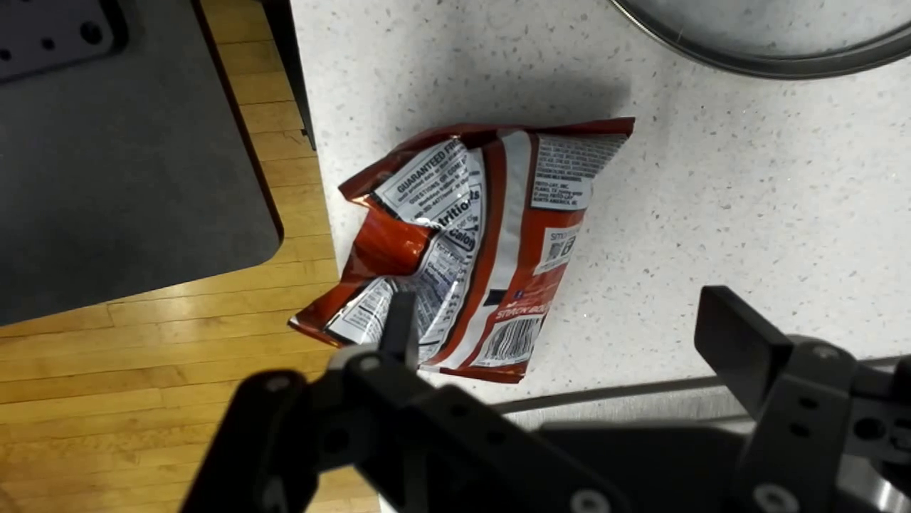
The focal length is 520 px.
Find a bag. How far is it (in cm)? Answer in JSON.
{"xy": [498, 243], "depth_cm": 21.7}
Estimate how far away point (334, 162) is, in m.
0.26
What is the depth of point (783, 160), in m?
0.27
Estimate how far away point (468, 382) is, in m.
0.30
